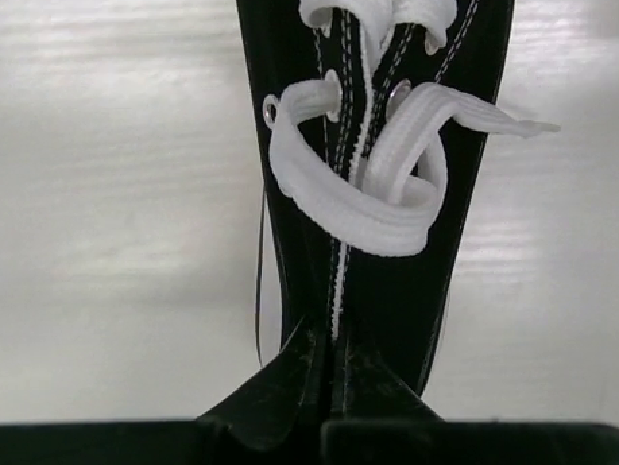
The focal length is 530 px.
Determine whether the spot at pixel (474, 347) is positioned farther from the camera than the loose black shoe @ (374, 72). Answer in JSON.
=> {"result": true}
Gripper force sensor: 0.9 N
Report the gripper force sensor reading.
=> 0.9 N
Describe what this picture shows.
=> A black shoe with white laces and white stitching lies on a pale, shiny surface, with dark gripper parts at the bottom edge.
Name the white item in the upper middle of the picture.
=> It is a shoelace.
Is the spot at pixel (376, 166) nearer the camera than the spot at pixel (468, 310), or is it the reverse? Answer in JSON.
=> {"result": "spot at pixel (376, 166)"}
